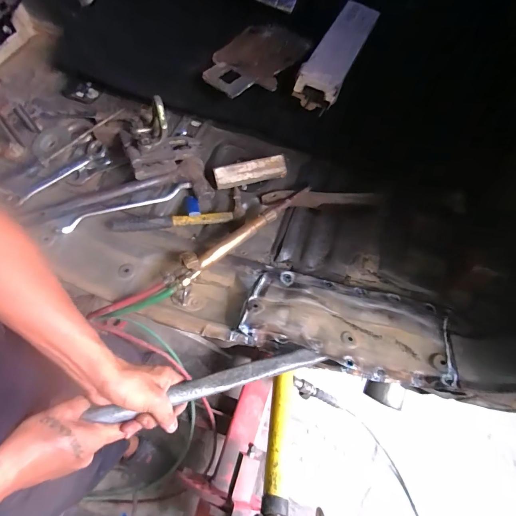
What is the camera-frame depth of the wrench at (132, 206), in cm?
63.2
